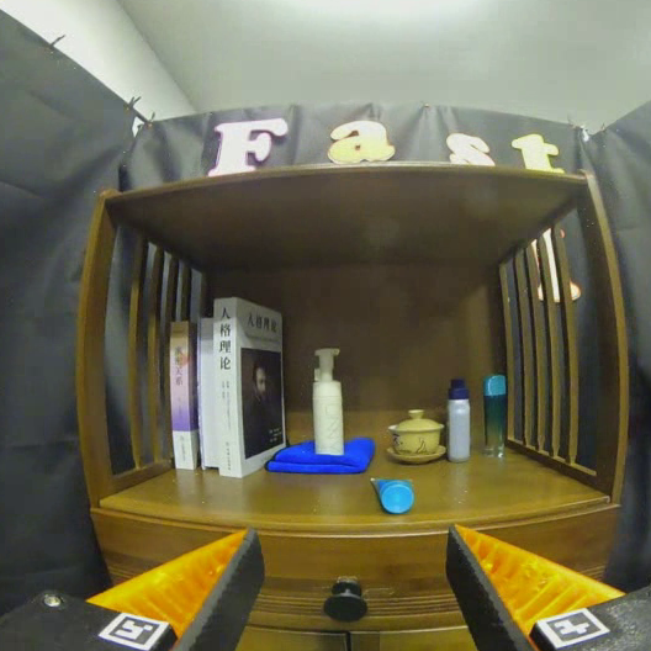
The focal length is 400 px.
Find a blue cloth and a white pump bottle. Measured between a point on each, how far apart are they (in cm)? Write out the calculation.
Blue cloth: pixel (298, 459), depth: about 53.7 cm
White pump bottle: pixel (326, 387), depth: about 58.9 cm
Gap across the image: about 11.5 cm
Depth gap = 58.9 - 53.7 = 5.2 cm
Distance = sqrt(gap across the image^2 + depth gap^2) = sqrt(11.5^2 + 5.2^2) = 12.6 cm
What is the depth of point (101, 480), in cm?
35.6
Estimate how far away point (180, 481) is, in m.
0.461
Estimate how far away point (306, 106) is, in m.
1.213
